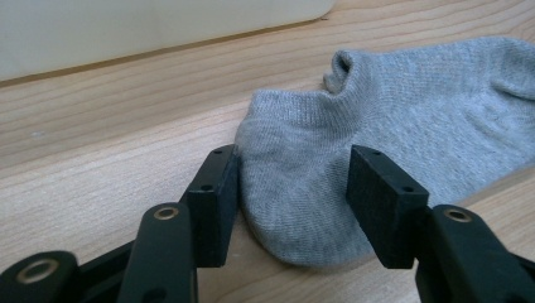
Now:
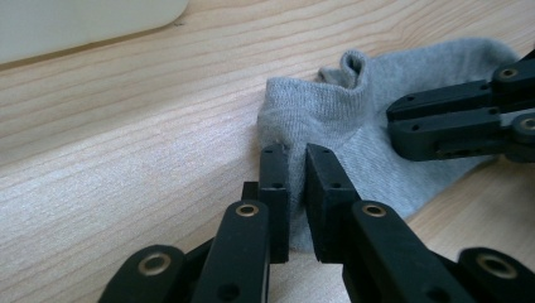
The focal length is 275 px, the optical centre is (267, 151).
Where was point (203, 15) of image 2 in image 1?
[342, 13]
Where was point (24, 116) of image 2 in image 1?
[224, 76]
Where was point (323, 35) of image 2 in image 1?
[445, 34]
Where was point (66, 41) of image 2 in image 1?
[253, 24]
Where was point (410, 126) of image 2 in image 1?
moved
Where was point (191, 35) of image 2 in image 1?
[334, 28]
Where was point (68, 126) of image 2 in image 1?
[254, 86]
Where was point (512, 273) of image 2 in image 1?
on the gripper
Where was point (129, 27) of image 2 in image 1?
[294, 17]
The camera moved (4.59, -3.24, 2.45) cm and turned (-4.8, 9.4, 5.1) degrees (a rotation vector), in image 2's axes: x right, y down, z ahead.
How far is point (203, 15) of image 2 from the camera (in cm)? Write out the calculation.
In image 1: (342, 13)
Lens distortion: small
With the camera's turn undone = (342, 13) rotated by (4.8, -9.4, -5.1) degrees = (284, -17)
Parallax in x = 284 - 203 = 81 px
Pixels from centre = 284 - 267 = 17 px
Depth = (focal length · move right - pixels from centre · move ahead) / parallax = (275 · 4.59 - 17 · 2.45) / 81 = (1262.25 - 41.65) / 81 = 1220.6 / 81 = 15.1 cm
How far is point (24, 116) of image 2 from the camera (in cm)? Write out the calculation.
In image 1: (224, 76)
Lens distortion: small
With the camera's turn undone = (224, 76) rotated by (4.8, -9.4, -5.1) degrees = (166, 53)
Parallax in x = 166 - 24 = 142 px
Pixels from centre = 166 - 267 = -101 px
Depth = (focal length · move right - pixels from centre · move ahead) / parallax = (275 · 4.59 - (-101) · 2.45) / 142 = (1262.25 - (-247.45)) / 142 = 1509.7 / 142 = 10.6 cm
